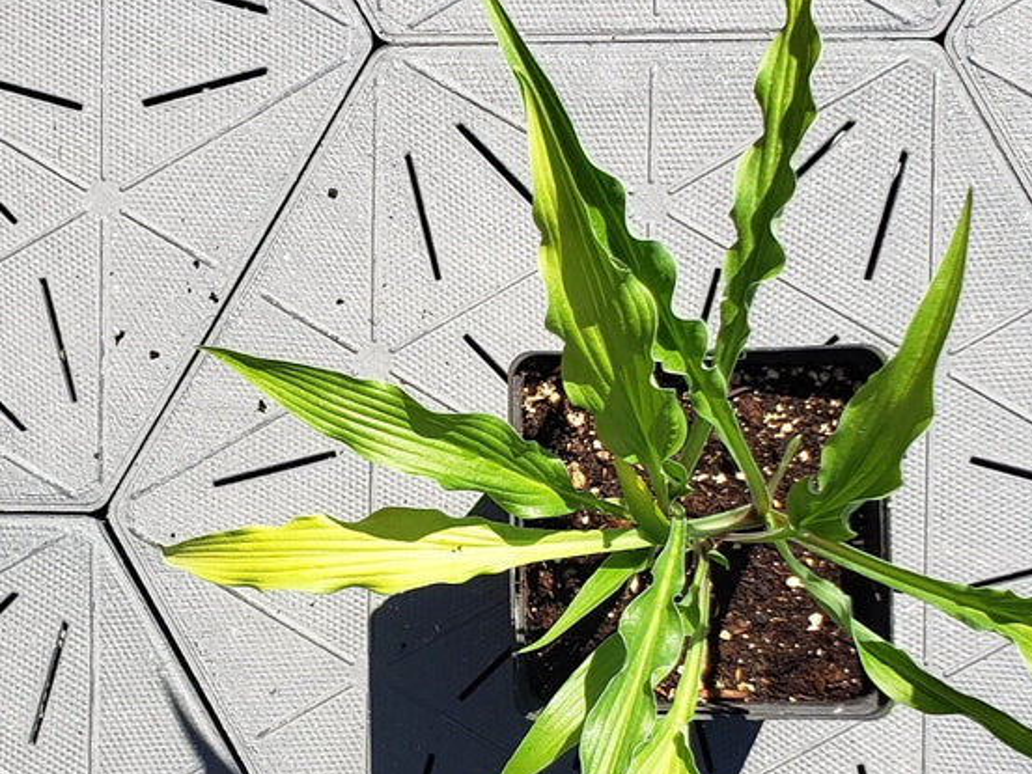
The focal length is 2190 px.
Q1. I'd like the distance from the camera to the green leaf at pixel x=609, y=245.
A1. It's about 517 mm away.

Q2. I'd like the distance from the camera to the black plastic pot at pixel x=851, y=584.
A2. It's about 629 mm away.

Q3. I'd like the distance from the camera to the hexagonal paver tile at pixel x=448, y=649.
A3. It's about 666 mm away.

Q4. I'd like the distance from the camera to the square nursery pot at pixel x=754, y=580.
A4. It's about 633 mm away.

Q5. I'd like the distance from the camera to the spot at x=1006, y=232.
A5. It's about 659 mm away.

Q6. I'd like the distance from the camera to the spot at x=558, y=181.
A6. It's about 473 mm away.

